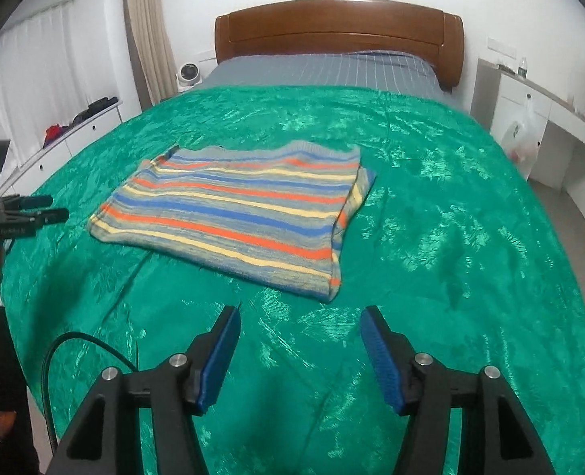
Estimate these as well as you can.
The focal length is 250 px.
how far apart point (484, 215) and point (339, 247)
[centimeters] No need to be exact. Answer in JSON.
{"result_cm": 22}

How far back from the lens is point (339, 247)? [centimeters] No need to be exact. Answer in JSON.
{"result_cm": 25}

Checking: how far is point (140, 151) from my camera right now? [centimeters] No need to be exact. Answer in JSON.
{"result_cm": 53}

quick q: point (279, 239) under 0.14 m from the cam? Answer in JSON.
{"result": false}

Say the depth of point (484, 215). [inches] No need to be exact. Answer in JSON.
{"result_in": 10}

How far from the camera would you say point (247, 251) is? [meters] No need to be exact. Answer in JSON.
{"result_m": 0.25}

